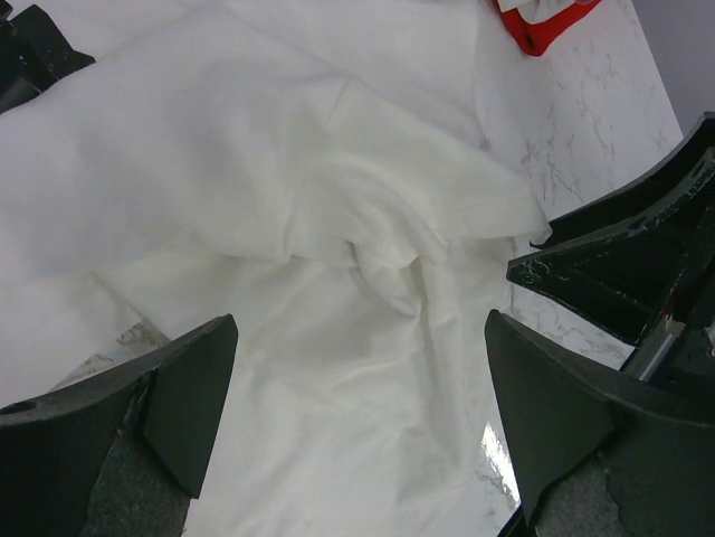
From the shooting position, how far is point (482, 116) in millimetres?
341

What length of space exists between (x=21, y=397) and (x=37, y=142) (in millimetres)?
108

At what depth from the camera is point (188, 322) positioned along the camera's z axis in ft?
0.686

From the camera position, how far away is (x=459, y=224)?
0.282 meters

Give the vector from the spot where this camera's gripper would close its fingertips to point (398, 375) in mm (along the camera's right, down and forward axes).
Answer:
(24, 48, 131)

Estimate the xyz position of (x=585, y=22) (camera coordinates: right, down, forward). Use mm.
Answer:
(219, -244, 427)

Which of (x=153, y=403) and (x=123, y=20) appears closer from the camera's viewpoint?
(x=153, y=403)

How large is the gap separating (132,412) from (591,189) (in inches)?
16.66

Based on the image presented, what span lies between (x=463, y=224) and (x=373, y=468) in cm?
16.1

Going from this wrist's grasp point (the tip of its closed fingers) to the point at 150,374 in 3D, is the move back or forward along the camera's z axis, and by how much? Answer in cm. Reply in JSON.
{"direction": "back", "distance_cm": 5.7}

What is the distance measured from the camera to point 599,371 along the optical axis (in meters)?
0.093

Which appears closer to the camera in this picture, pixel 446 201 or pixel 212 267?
pixel 212 267

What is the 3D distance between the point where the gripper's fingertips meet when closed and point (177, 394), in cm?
6.4

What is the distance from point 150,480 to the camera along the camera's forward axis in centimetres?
8.9

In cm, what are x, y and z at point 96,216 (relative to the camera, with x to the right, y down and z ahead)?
(-12.1, -2.4, 19.7)

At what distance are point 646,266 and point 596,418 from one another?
170mm

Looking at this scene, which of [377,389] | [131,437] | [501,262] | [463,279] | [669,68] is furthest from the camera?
[669,68]

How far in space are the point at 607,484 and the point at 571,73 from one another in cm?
42.7

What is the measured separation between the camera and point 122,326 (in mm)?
206

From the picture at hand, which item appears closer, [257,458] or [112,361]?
[112,361]

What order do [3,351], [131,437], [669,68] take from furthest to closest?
[669,68] > [3,351] > [131,437]

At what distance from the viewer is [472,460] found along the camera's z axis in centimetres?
27.5

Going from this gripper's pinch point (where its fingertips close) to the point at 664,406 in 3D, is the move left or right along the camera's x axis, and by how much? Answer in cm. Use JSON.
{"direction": "right", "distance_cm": 5.2}

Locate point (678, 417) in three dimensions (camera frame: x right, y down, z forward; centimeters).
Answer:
(4.7, 2.2, 6.4)

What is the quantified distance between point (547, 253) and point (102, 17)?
26.1 centimetres

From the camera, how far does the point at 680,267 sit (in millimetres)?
200

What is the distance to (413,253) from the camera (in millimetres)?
277
